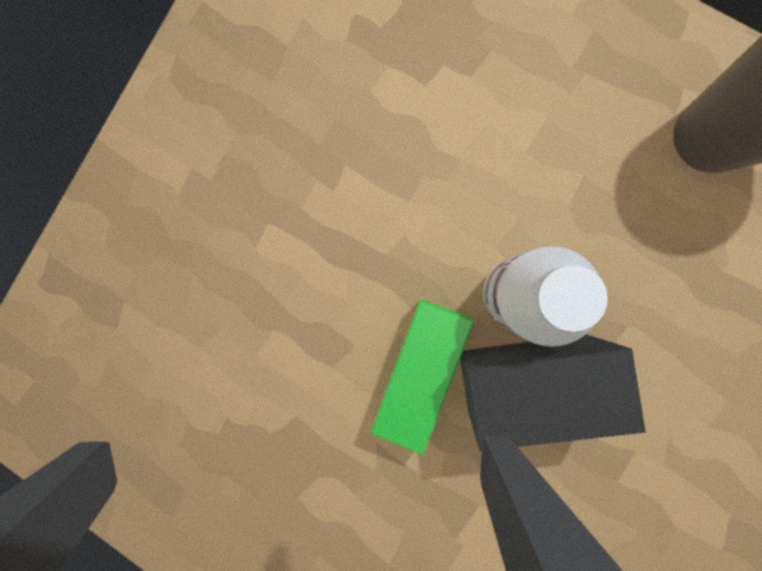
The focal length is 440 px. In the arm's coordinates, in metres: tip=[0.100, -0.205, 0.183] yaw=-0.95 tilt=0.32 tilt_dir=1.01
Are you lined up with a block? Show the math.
Block: pixel (422, 376)
Going straight down, the gripper lands at: (383, 346)
Gap right in the picture ≈ 0.029 m
Gap up in the picture ≈ -0.015 m
Picture right, in the arm's axes = (cos(yaw), sin(yaw)) = (cos(-0.95), sin(-0.95)) = (0.582, -0.813)
Picture up, in the arm's axes = (-sin(yaw), cos(yaw)) = (0.813, 0.582)
Move = gap right × picture right + gap up × picture up = 0.029 × (0.582, -0.813) + (-0.015) × (0.813, 0.582) = (0.005, -0.032) m
New position = tip + move = (0.100, -0.205) + (0.005, -0.032) = (0.105, -0.237) m
Length of the move = √(0.005² + (-0.032)²) = 0.032 m
Lined up (within 0.02 m)? 0.032 ≥ 0.02, so no
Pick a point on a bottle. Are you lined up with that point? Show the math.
Bottle: pixel (545, 295)
Going straight down, the gripper lands at: (383, 346)
Gap right in the picture ≈ 0.088 m
Gap up in the picture ≈ 0.040 m
Picture right, in the arm's axes = (cos(yaw), sin(yaw)) = (cos(-0.95), sin(-0.95)) = (0.582, -0.813)
Picture up, in the arm's axes = (-sin(yaw), cos(yaw)) = (0.813, 0.582)
Move = gap right × picture right + gap up × picture up = 0.088 × (0.582, -0.813) + 0.040 × (0.813, 0.582) = (0.084, -0.048) m
New position = tip + move = (0.100, -0.205) + (0.084, -0.048) = (0.184, -0.253) m
Length of the move = √(0.084² + (-0.048)²) = 0.097 m
Lined up (within 0.02 m)? 0.097 ≥ 0.02, so no
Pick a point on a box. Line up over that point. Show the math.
Box: pixel (553, 391)
Going straight down, the gripper lands at: (383, 346)
Gap right in the picture ≈ 0.102 m
Gap up in the picture ≈ -0.014 m
Picture right, in the arm's axes = (cos(yaw), sin(yaw)) = (cos(-0.95), sin(-0.95)) = (0.582, -0.813)
Picture up, in the arm's axes = (-sin(yaw), cos(yaw)) = (0.813, 0.582)
Move = gap right × picture right + gap up × picture up = 0.102 × (0.582, -0.813) + (-0.014) × (0.813, 0.582) = (0.048, -0.091) m
New position = tip + move = (0.100, -0.205) + (0.048, -0.091) = (0.148, -0.296) m
Length of the move = √(0.048² + (-0.091)²) = 0.103 m
Lined up already (within 0.02 m)? 0.103 ≥ 0.02, so no
